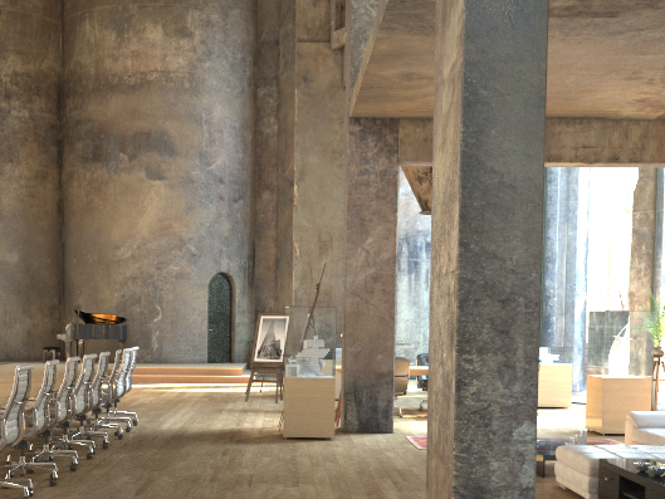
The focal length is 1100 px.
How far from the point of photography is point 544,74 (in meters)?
6.09

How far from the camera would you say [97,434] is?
1145cm

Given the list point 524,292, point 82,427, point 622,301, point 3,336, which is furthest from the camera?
point 622,301

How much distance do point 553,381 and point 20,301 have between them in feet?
48.2

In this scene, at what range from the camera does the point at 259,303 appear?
28.9m

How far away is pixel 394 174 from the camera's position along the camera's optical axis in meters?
13.8

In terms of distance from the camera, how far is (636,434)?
35.3 ft

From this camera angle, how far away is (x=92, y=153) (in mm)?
27520

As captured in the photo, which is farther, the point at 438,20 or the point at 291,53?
the point at 291,53

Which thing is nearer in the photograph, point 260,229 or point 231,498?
point 231,498

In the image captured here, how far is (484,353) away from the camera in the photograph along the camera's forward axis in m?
5.98

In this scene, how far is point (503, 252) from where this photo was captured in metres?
6.02

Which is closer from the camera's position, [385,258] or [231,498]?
[231,498]

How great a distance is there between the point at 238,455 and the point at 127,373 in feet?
11.4

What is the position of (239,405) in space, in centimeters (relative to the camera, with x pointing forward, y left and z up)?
(1788, 152, -254)

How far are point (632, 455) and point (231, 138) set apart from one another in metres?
20.7

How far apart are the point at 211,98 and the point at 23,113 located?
4.73 metres

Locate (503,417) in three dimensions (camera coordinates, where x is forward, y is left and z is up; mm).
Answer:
(5959, -921, -908)

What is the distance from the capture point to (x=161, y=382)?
956 inches

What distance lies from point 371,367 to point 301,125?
8162 mm

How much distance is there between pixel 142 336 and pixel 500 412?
21.6 metres

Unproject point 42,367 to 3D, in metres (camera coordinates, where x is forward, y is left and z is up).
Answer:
(13.61, 3.64, -1.47)

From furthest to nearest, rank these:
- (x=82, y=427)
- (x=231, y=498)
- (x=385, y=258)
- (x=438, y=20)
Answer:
1. (x=385, y=258)
2. (x=82, y=427)
3. (x=231, y=498)
4. (x=438, y=20)
